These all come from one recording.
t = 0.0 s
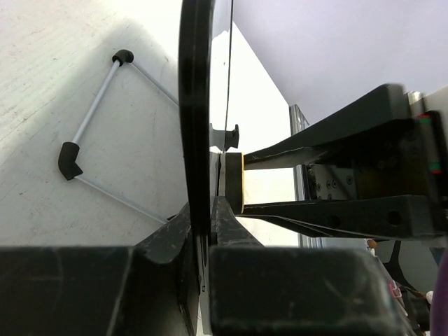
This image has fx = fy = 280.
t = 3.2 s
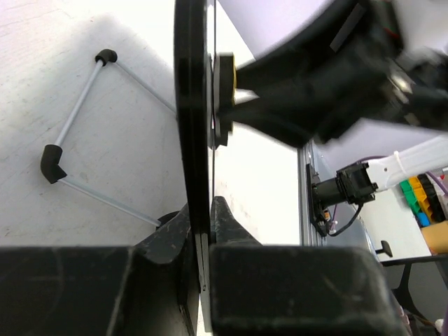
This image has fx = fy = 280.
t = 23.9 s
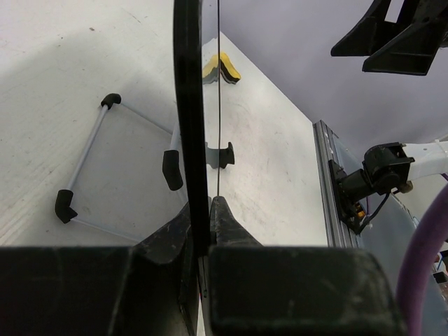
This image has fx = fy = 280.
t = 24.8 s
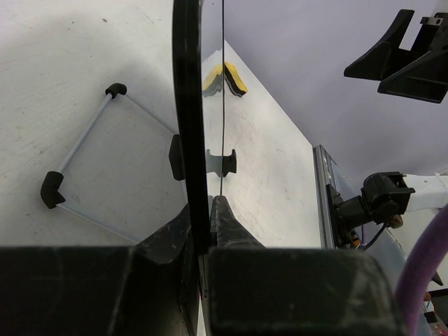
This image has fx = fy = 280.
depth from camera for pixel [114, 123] 26.6 centimeters
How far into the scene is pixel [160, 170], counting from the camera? 28.2 centimeters
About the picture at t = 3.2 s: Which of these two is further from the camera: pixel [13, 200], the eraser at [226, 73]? the eraser at [226, 73]
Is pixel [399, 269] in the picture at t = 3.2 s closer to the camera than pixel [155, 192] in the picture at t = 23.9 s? no
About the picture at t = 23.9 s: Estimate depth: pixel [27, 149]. 21.6 centimeters
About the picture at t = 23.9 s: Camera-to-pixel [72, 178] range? 22.7 centimeters
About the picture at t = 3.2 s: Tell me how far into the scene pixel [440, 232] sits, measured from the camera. 249.1 centimeters
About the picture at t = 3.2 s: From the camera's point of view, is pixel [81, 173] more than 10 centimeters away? yes
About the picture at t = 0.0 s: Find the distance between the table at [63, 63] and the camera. 21.1 centimeters
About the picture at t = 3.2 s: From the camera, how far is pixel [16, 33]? 19.8 centimeters
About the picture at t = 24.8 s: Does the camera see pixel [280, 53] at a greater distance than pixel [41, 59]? yes
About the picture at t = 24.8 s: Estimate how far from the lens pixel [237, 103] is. 52.7 centimeters
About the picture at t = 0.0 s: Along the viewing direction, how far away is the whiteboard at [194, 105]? 5.5 centimeters
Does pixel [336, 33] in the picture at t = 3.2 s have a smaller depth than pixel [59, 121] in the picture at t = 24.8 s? yes
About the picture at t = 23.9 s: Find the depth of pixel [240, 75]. 61.1 centimeters
